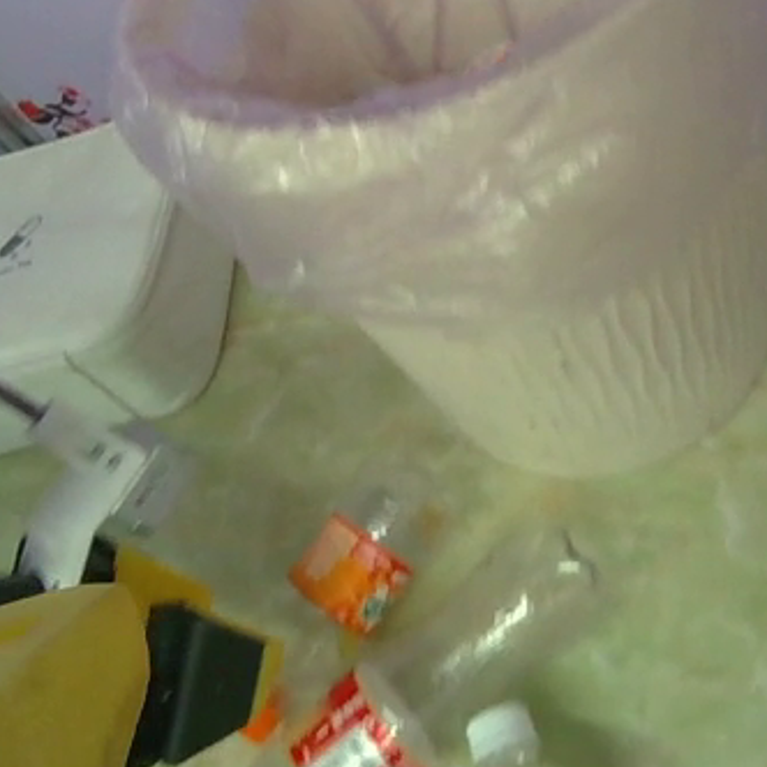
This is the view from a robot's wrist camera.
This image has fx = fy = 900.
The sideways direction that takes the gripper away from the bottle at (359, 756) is right.
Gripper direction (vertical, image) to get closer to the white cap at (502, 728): down.
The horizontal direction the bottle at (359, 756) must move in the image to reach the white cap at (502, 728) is right.
